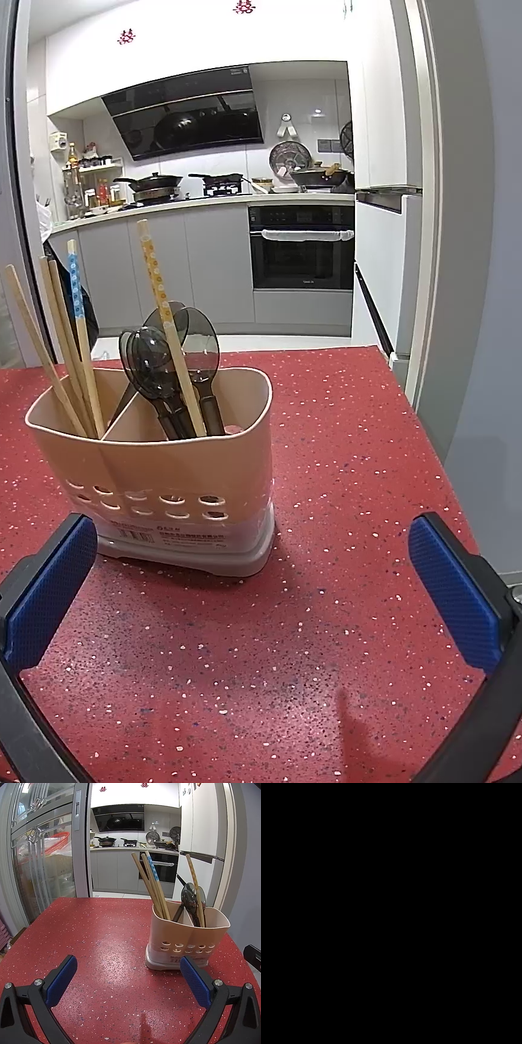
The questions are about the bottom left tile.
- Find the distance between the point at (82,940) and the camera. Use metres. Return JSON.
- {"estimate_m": 0.32}
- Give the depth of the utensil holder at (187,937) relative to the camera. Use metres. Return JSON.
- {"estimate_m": 0.19}
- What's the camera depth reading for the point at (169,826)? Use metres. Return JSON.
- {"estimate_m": 1.79}
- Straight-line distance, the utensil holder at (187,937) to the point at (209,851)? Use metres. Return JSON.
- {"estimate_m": 0.60}
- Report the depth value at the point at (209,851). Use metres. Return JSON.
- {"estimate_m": 0.51}
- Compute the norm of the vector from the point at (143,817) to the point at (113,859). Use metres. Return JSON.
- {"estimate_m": 1.02}
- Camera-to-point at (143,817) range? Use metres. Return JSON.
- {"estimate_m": 1.75}
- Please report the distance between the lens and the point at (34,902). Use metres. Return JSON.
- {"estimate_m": 0.72}
